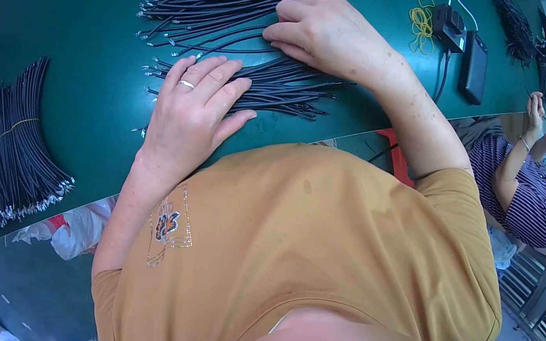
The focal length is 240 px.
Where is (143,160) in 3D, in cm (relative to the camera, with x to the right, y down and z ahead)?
(-14.7, -1.5, 24.5)

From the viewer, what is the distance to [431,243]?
6.61 inches

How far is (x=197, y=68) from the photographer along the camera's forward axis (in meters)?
0.234

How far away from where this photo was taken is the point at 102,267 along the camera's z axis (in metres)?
0.254

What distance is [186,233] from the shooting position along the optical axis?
197mm

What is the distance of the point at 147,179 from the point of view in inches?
9.65

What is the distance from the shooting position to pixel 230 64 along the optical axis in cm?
25.3

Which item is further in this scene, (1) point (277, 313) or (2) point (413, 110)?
(2) point (413, 110)

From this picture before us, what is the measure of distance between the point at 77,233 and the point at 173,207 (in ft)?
1.773

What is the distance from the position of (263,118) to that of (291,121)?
0.038m

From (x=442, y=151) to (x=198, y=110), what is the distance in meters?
0.299

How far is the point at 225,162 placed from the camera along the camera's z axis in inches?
10.64

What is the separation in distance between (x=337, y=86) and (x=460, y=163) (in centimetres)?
20.7

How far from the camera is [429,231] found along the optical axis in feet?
0.592

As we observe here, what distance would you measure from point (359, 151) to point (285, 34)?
1.073 m

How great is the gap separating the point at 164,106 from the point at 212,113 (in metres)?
0.053

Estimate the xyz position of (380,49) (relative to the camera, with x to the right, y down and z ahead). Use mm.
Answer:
(112, -130, 210)

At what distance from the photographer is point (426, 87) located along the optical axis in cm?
33.7

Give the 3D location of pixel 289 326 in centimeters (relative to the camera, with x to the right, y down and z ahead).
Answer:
(1.2, 10.3, 13.4)
